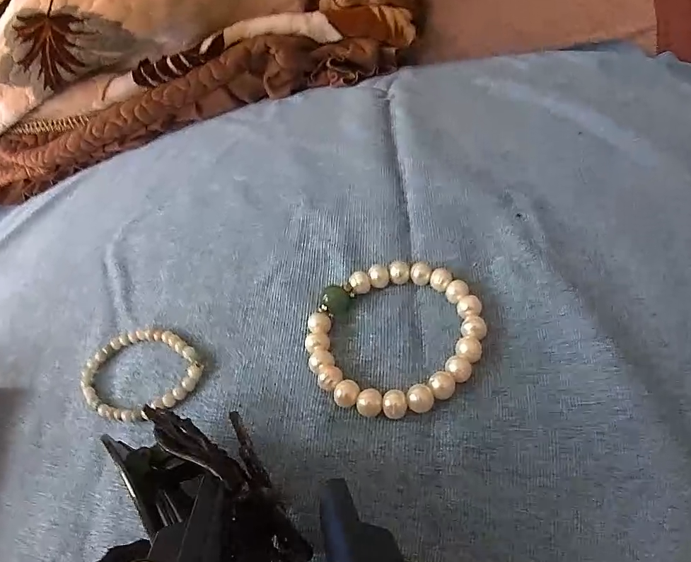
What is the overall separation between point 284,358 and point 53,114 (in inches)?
14.47

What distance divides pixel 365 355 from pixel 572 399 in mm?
80

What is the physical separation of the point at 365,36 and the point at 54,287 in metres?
0.308

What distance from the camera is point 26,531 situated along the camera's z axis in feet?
0.445

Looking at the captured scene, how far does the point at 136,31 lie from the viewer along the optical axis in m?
0.286

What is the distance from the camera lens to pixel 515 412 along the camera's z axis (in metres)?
0.136

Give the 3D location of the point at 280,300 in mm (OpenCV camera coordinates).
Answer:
(-29, 9, 191)

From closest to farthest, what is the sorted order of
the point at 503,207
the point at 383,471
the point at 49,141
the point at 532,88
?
the point at 383,471 → the point at 503,207 → the point at 532,88 → the point at 49,141

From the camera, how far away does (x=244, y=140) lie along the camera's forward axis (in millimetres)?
305

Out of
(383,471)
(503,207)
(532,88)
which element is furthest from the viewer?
(532,88)

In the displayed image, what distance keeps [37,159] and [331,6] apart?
0.331 metres

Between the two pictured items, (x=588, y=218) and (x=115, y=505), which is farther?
(x=588, y=218)

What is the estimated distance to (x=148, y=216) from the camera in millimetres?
270

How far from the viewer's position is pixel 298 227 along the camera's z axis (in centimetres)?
22.1

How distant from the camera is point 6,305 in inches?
10.21

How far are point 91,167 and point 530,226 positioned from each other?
0.392 m

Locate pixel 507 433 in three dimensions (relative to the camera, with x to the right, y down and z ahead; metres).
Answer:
(0.056, 0.047, 0.132)

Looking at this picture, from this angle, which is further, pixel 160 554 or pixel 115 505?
pixel 115 505

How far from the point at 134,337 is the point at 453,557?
174 millimetres

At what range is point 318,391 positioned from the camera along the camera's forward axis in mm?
158

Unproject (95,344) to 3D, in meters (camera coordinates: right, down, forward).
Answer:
(-0.132, 0.030, 0.203)

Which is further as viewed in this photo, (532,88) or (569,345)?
(532,88)

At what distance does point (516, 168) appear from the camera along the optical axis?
0.709 ft
